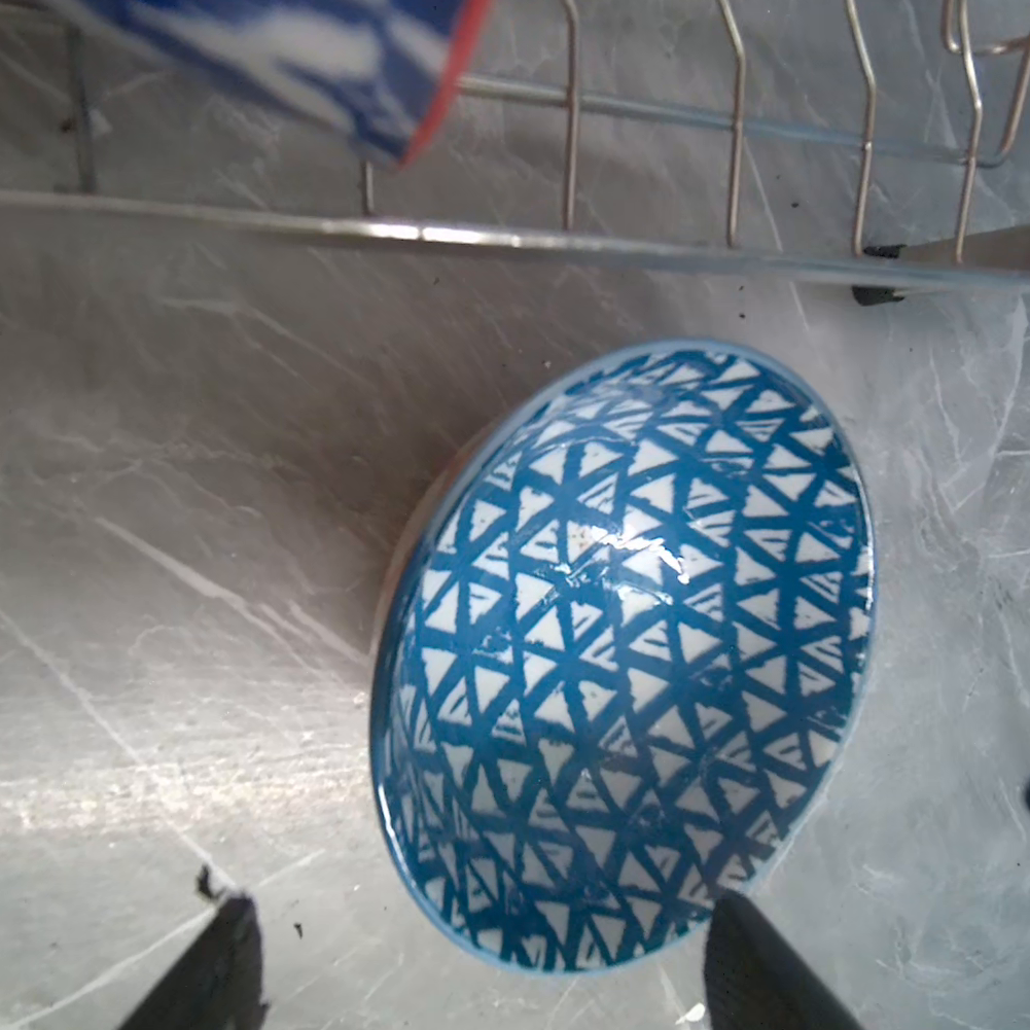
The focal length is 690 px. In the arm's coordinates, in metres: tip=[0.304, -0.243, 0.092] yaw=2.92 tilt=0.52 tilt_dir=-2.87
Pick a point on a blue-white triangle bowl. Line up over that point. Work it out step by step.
Blue-white triangle bowl: at (630, 653)
Spot straight below the gripper: (417, 837)
Error right in the image ≈ 0.069 m
Error up in the image ≈ 0.006 m
Image right, in the arm's axes = (cos(yaw), sin(yaw)) = (cos(2.92), sin(2.92)) = (-0.976, 0.220)
Image up, in the arm's axes = (-sin(yaw), cos(yaw)) = (-0.220, -0.976)
Move = error right * image right + error up * image up = 0.069 * (-0.976, 0.220) + 0.006 * (-0.220, -0.976) = (-0.069, 0.009) m
Goal = tip + move = (0.304, -0.243) + (-0.069, 0.009) = (0.235, -0.234) m
Length of the move = sqrt((-0.069)^2 + 0.009^2) = 0.070 m
Lined up already (within 0.02 m)? 0.070 >= 0.02, so no
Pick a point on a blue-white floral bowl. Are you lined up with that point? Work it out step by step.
Blue-white floral bowl: at (295, 31)
Spot straight below the gripper: (417, 837)
Error right in the image ≈ -0.025 m
Error up in the image ≈ 0.089 m
Image right, in the arm's axes = (cos(yaw), sin(yaw)) = (cos(2.92), sin(2.92)) = (-0.976, 0.220)
Image up, in the arm's axes = (-sin(yaw), cos(yaw)) = (-0.220, -0.976)
Move = error right * image right + error up * image up = -0.025 * (-0.976, 0.220) + 0.089 * (-0.220, -0.976) = (0.005, -0.092) m
Goal = tip + move = (0.304, -0.243) + (0.005, -0.092) = (0.309, -0.335) m
Length of the move = sqrt(0.005^2 + (-0.092)^2) = 0.092 m
Lined up (within 0.02 m)? 0.092 >= 0.02, so no
